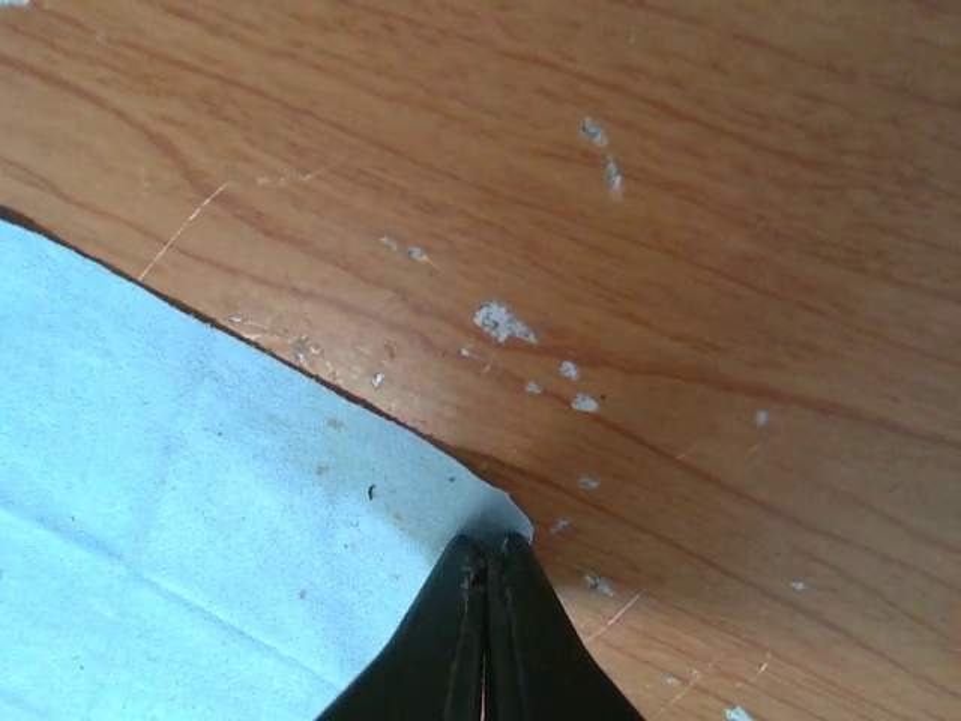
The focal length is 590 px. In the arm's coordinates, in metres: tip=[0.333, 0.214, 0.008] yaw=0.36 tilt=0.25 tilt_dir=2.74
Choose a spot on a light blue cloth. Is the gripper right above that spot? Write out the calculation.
Light blue cloth: at (204, 564)
Spot straight below the gripper: (489, 555)
Offset right in the picture ~ -0.053 m
Offset up in the picture ~ -0.009 m
Picture right, in the arm's axes = (cos(yaw), sin(yaw)) = (cos(0.36), sin(0.36)) = (0.936, 0.352)
Picture up, in the arm's axes = (-sin(yaw), cos(yaw)) = (-0.352, 0.936)
Move = offset right * picture right + offset up * picture up = -0.053 * (0.936, 0.352) + (-0.009) * (-0.352, 0.936) = (-0.046, -0.027) m
New position = tip + move = (0.333, 0.214) + (-0.046, -0.027) = (0.287, 0.187) m
Distance to move = sqrt((-0.046)**2 + (-0.027)**2) = 0.053 m
Lined up (within 0.02 m)? 0.053 >= 0.02, so no
